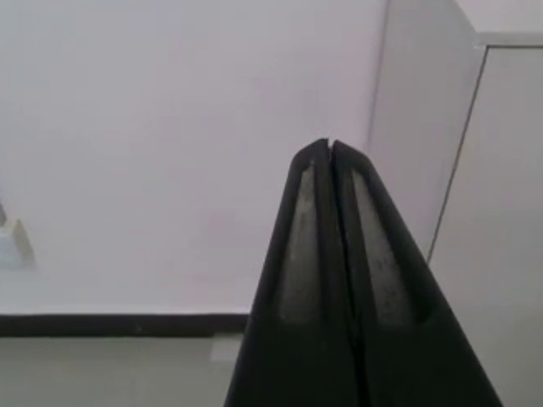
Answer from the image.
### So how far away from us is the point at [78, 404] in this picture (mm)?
855mm

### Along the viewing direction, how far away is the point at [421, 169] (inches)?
17.1in

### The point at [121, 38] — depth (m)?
0.583m

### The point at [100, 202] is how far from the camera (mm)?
734mm

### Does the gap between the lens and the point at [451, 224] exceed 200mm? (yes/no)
yes

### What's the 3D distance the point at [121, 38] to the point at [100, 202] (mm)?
243mm

